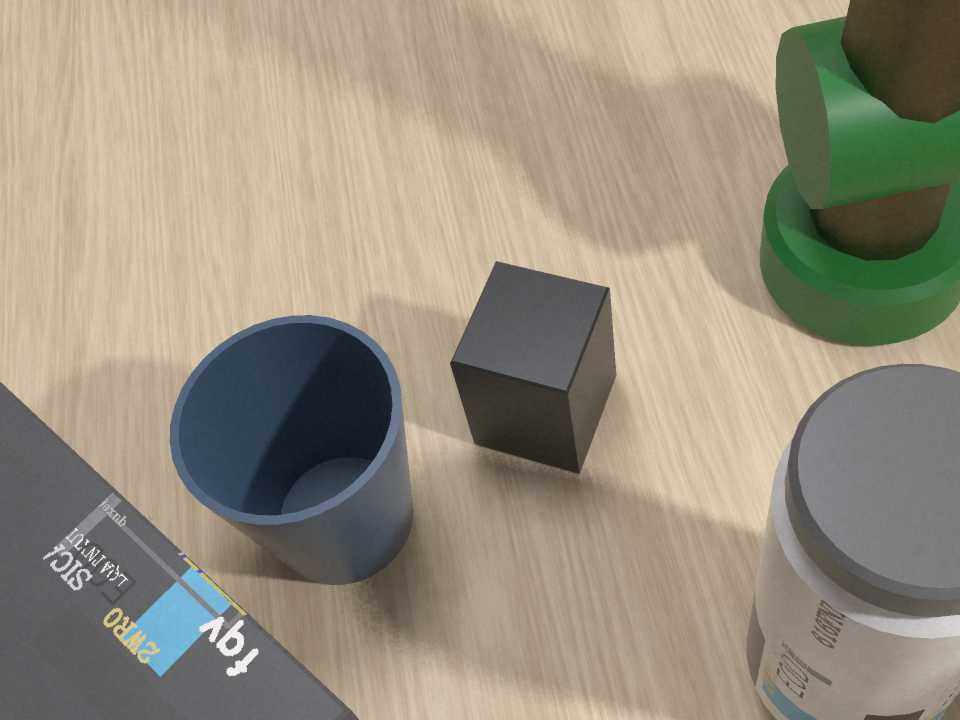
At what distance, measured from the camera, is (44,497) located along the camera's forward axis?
0.735 feet

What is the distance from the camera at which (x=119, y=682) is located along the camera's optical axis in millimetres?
203

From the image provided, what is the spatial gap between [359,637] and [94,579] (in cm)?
21.5

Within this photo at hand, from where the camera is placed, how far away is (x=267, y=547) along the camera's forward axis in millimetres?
391

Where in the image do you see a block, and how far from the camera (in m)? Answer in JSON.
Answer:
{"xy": [536, 365], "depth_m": 0.396}

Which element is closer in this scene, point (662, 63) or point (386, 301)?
point (386, 301)

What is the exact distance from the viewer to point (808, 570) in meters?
0.283

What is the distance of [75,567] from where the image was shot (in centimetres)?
21.6

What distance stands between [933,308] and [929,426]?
169 millimetres

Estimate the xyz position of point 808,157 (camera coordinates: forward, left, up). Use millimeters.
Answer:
(394, -109, 67)

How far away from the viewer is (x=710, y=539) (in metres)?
0.421

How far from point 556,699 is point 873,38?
0.231m

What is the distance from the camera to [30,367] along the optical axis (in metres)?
0.501

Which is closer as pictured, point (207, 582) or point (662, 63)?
point (207, 582)

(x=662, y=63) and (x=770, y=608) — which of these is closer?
(x=770, y=608)

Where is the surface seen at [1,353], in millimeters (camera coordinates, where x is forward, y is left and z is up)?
(507, 203, 3)

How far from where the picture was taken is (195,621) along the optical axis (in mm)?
207
